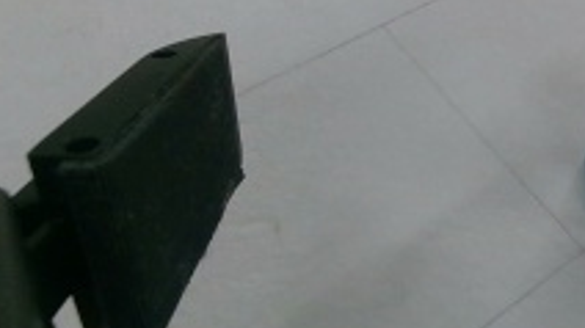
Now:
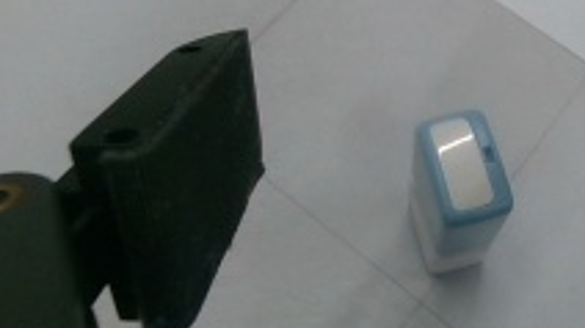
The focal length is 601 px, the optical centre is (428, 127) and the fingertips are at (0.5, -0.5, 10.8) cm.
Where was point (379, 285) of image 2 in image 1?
[543, 222]
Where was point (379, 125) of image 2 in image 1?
[565, 84]
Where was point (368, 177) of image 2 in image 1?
[549, 125]
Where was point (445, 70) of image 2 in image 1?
out of view
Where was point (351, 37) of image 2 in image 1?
[550, 7]
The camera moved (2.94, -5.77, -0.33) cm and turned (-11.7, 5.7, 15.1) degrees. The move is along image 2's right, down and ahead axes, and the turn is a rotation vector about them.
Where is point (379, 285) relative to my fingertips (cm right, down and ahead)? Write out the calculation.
Match in image 1: (543, 222)
Lens distortion: small
Without the rotation = (543, 222) rotated by (11.7, -5.7, -15.1) degrees = (486, 75)
Shift in y = 75 - 285 = -210 px
Pixels from centre = 75 - 127 = -52 px
Depth = (focal length * move down - pixels from centre * move ahead) / shift = (601 * (-5.77) - (-52) * (-0.33)) / (-210) = (-3467.77 - 17.16) / (-210) = -3484.93 / (-210) = 16.6 cm
Right of the camera = (x - centre x) * depth / focal length = (379 - 428) * 16.6 / 601 = -1.4 cm
Down from the camera = (y - centre y) * depth / focal length = (285 - 127) * 16.6 / 601 = 4.4 cm
From the fingertips = (right, down, depth) - fingertips = (-1.4, 4.4, 16.6) - (0.5, -0.5, 10.8) = (-1.9, 4.9, 5.8) cm
Between the fingers? no
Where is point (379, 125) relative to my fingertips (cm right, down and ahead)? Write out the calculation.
Match in image 1: (565, 84)
Lens distortion: small
Without the rotation = (565, 84) rotated by (11.7, -5.7, -15.1) degrees = (476, -68)
Shift in y = -68 - 125 = -193 px
Pixels from centre = -68 - 127 = -195 px
Depth = (focal length * move down - pixels from centre * move ahead) / shift = (601 * (-5.77) - (-195) * (-0.33)) / (-193) = (-3467.77 - 64.35) / (-193) = -3532.12 / (-193) = 18.3 cm
Right of the camera = (x - centre x) * depth / focal length = (379 - 428) * 18.3 / 601 = -1.5 cm
Down from the camera = (y - centre y) * depth / focal length = (125 - 127) * 18.3 / 601 = -0.1 cm
From the fingertips = (right, down, depth) - fingertips = (-1.5, -0.1, 18.3) - (0.5, -0.5, 10.8) = (-2.0, 0.4, 7.5) cm
Between the fingers? no
